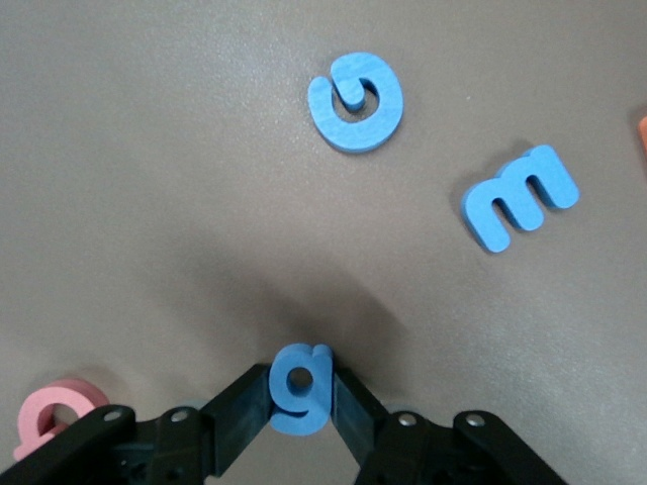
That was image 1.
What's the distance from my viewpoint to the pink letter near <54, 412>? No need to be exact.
approximately 16 cm

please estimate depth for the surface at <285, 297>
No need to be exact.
approximately 15 cm

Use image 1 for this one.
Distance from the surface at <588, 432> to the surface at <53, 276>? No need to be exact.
approximately 22 cm

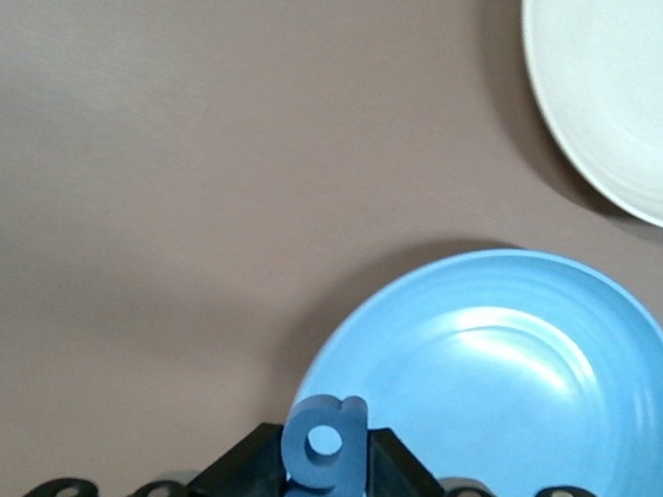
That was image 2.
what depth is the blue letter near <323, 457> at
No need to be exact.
approximately 15 cm

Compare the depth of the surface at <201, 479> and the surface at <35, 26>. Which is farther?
the surface at <35, 26>

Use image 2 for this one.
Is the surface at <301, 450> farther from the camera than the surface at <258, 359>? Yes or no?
no

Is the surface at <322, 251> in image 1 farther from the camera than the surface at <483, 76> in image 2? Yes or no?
no

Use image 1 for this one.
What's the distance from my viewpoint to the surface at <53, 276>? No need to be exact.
approximately 15 cm

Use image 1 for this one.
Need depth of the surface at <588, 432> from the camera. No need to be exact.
approximately 15 cm

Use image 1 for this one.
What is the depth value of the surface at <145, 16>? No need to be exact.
approximately 14 cm

